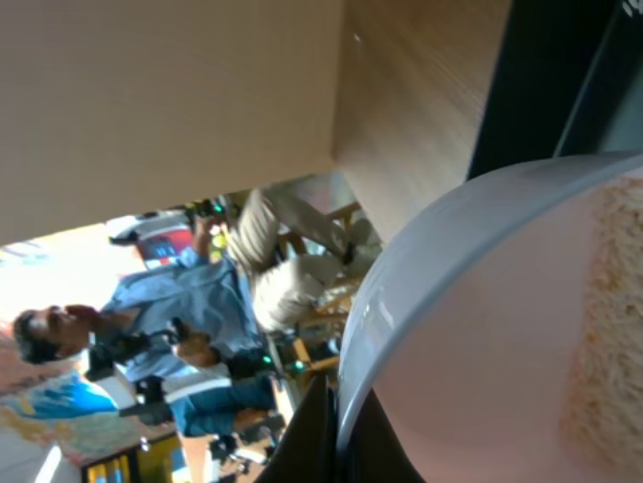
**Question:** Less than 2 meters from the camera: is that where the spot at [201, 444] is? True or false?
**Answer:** False

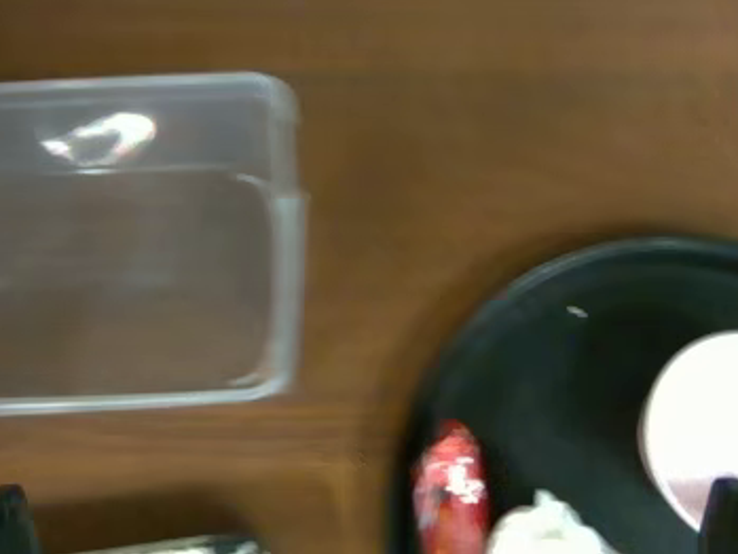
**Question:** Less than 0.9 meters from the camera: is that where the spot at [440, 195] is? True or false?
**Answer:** True

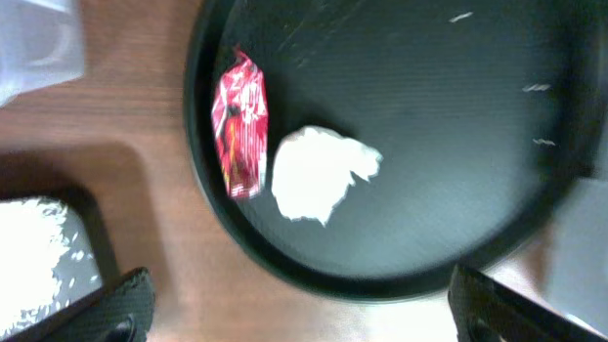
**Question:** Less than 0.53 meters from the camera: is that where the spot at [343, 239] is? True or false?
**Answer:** True

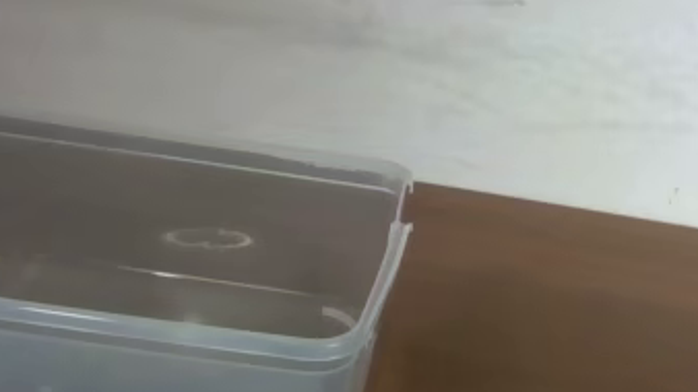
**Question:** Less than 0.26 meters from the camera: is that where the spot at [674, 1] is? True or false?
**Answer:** False

